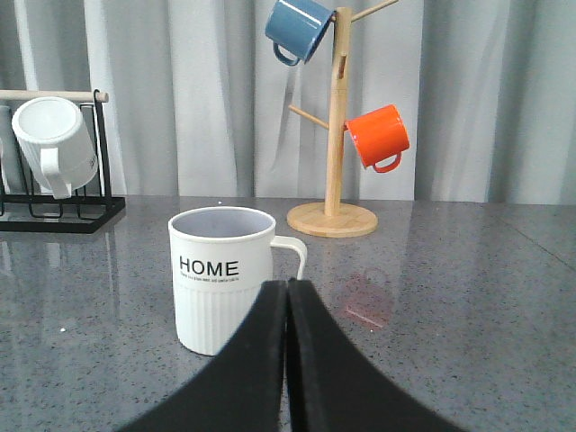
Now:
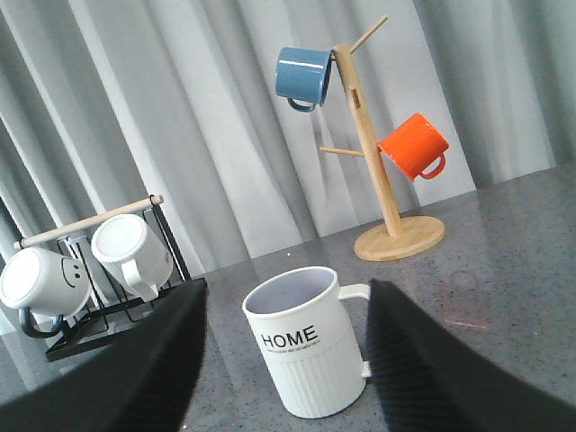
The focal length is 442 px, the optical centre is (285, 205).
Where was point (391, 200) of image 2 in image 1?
[339, 180]
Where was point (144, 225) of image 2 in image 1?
[79, 116]
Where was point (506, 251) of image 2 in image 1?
[427, 259]
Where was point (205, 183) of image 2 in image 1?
[157, 102]
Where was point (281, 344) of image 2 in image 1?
[198, 270]
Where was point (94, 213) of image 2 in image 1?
[24, 88]
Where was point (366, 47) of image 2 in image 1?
[364, 26]
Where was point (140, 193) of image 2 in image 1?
[83, 87]
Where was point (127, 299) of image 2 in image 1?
[33, 193]
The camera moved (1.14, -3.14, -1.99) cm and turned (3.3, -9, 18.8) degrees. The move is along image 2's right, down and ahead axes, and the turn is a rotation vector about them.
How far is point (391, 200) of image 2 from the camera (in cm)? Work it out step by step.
Same point in image 1: (339, 180)
Lens distortion: small
Without the rotation = (339, 180) rotated by (-3.3, 9, -18.8) degrees = (403, 177)
Disparity in y = 177 - 200 = -23 px
Pixels from centre = 177 - 205 = -28 px
Depth = (focal length * move down - pixels from centre * move ahead) / disparity = (442 * (-3.14) - (-28) * (-1.99)) / (-23) = (-1387.88 - 55.72) / (-23) = -1443.6 / (-23) = 62.8 cm
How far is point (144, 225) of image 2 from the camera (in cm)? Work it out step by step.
Same point in image 1: (79, 116)
Lens distortion: small
Without the rotation = (79, 116) rotated by (-3.3, 9, -18.8) degrees = (146, 202)
Disparity in y = 202 - 225 = -23 px
Pixels from centre = 202 - 205 = -3 px
Depth = (focal length * move down - pixels from centre * move ahead) / disparity = (442 * (-3.14) - (-3) * (-1.99)) / (-23) = (-1387.88 - 5.97) / (-23) = -1393.85 / (-23) = 60.6 cm
